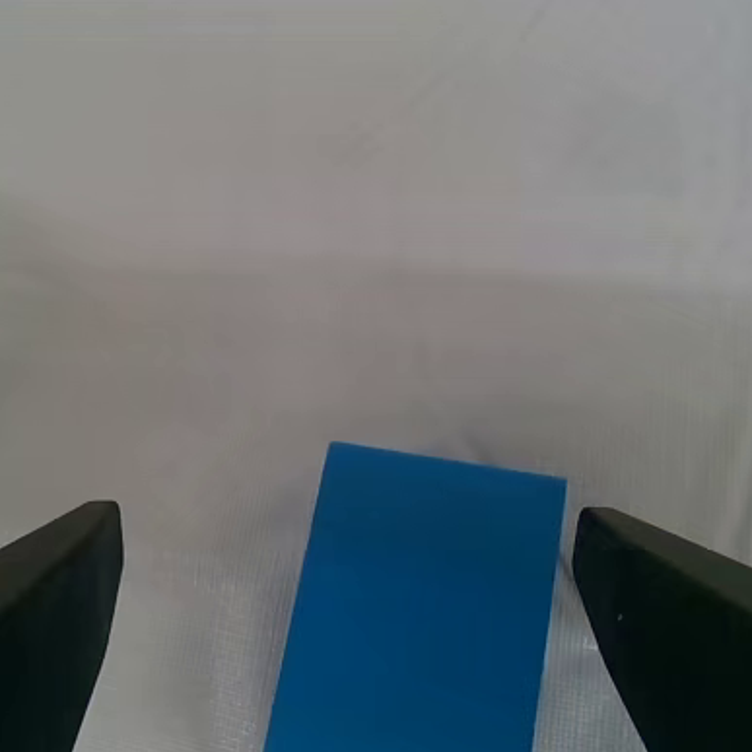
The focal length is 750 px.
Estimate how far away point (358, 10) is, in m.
0.20
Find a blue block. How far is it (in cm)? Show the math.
Location: (409, 694)
Edge pixels: (285, 650), (537, 690)
Span in the image = sqrt((537 - 285)^2 + (690 - 650)^2) = 255 px
True span: about 3.8 cm
Depth = focal length * true span / span in the image = 750 * 3.8 / 255 = 11.2 cm
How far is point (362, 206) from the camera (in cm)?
18.1
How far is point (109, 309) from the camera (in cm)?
18.9
